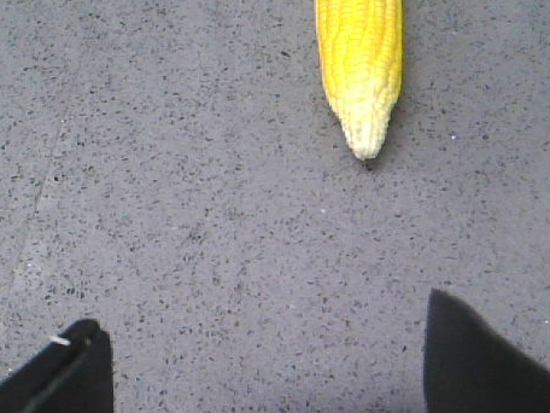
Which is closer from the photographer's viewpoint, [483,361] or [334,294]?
[483,361]

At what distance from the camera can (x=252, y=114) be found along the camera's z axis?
1.111 ft

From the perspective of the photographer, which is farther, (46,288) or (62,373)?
(46,288)

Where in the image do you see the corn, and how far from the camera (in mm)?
(360, 21), 316 mm

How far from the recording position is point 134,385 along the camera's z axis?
262 mm

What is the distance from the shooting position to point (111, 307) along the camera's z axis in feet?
0.917

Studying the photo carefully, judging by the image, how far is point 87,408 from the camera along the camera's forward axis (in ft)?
0.332

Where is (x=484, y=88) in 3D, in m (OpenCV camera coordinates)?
(0.122, -0.069, 0.351)

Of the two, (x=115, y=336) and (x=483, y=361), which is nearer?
(x=483, y=361)

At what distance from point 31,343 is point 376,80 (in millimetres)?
209

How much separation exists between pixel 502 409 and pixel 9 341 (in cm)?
24.2

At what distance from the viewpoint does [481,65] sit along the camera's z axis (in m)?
0.360

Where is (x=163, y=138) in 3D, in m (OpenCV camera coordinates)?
(-0.062, -0.038, 0.329)

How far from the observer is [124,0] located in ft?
1.261

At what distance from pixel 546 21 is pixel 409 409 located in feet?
0.859

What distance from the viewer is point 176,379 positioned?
26.4 cm

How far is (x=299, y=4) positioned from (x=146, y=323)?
0.227m

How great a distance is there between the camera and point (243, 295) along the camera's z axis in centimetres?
28.4
